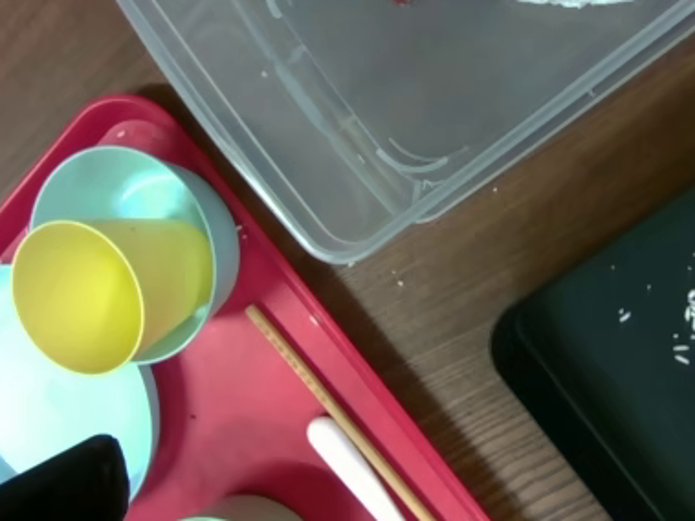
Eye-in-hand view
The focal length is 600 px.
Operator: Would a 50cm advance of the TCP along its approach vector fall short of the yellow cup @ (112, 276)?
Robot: nope
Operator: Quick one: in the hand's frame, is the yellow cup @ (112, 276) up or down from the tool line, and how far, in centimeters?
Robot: You'd move 6.8cm down.
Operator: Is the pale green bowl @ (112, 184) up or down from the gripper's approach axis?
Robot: It's down.
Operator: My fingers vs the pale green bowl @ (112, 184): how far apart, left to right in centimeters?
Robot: That's 17.5cm to the left.
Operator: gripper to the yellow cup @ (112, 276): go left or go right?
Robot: Left, no doubt.
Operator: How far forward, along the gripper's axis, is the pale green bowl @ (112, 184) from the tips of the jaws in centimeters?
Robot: Roughly 25.5cm.
